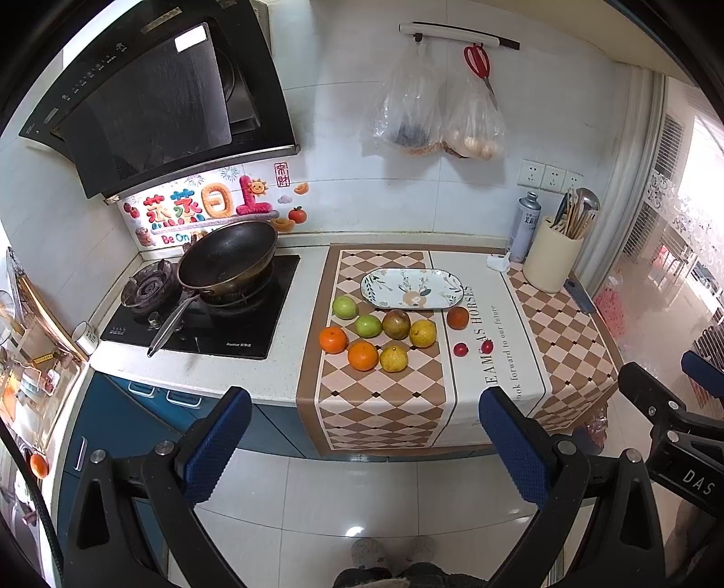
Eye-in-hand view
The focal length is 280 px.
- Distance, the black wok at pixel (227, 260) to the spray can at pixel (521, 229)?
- 36.2 inches
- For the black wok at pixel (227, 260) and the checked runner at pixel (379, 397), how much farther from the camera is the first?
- 9.0 inches
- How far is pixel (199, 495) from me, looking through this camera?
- 2.4 inches
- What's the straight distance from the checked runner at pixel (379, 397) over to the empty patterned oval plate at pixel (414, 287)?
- 13.1 inches
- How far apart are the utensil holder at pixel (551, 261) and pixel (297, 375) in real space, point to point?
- 29.3 inches
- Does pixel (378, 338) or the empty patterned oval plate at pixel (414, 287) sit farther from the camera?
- the empty patterned oval plate at pixel (414, 287)
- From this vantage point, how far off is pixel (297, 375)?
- 22.7 inches
